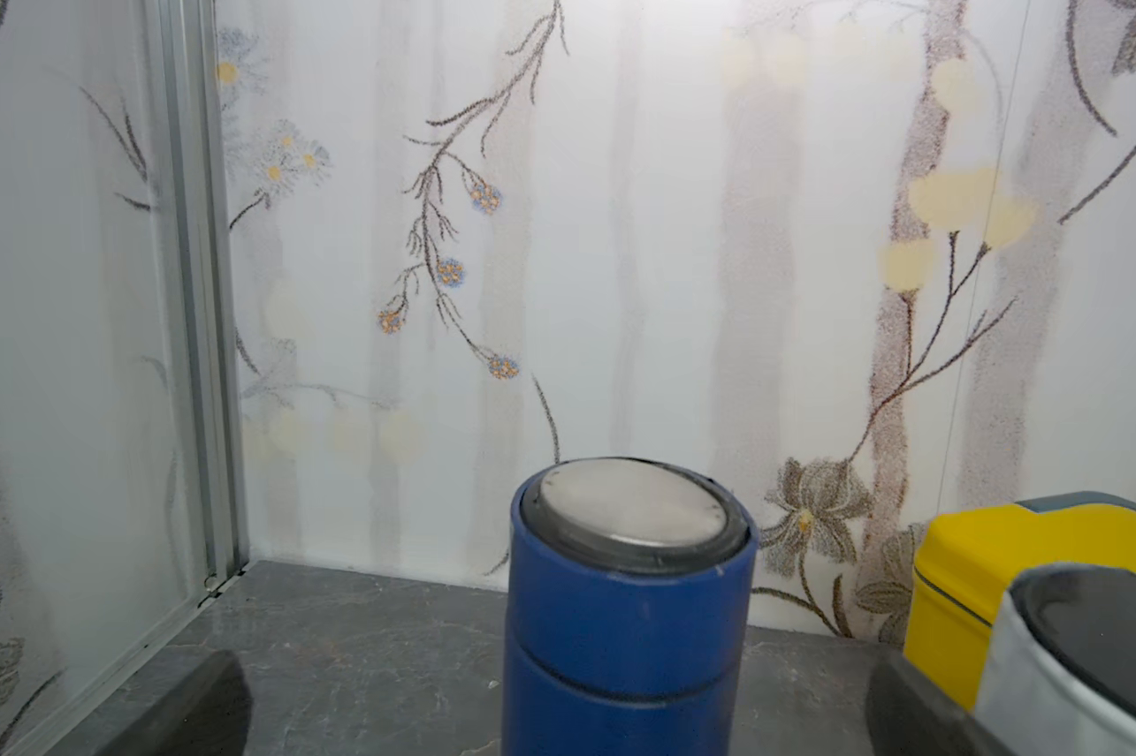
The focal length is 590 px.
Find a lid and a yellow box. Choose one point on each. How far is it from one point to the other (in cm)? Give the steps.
Lid: at (630, 515), depth ≈ 14.3 cm
Yellow box: at (1090, 529), depth ≈ 29.3 cm
Gap in the image plane ≈ 24.8 cm
Depth gap = 29.3 - 14.3 = 15.0 cm
Total distance = √(gap in the image plane² + depth gap²) = √(24.8² + 15.0²) = 29.0 cm
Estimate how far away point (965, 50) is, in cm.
40.3
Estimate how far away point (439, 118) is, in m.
0.440
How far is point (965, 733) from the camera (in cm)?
7.2
